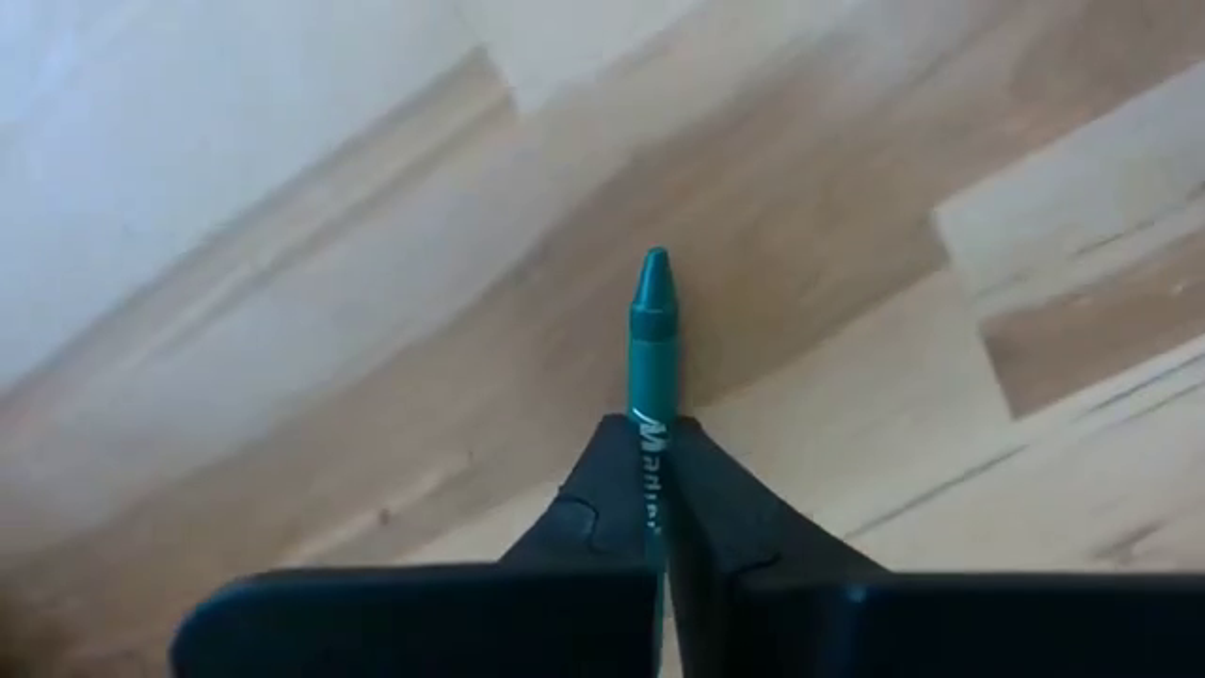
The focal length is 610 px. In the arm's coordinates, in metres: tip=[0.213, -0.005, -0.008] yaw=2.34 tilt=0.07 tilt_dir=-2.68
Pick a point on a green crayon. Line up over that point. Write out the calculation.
Green crayon: pixel (648, 358)
Spot straight below the gripper: (663, 450)
Offset right in the image ≈ -0.004 m
Offset up in the image ≈ 0.020 m
Image right, in the arm's axes = (cos(yaw), sin(yaw)) = (cos(2.34), sin(2.34)) = (-0.696, 0.718)
Image up, in the arm's axes = (-sin(yaw), cos(yaw)) = (-0.718, -0.696)
Move = offset right * image right + offset up * image up = -0.004 * (-0.696, 0.718) + 0.020 * (-0.718, -0.696) = (-0.012, -0.017) m
Target = tip + move = (0.213, -0.005) + (-0.012, -0.017) = (0.201, -0.022) m
Distance to move = sqrt((-0.012)^2 + (-0.017)^2) = 0.021 m
Lined up before the move (within 0.02 m)? 0.021 >= 0.02, so no
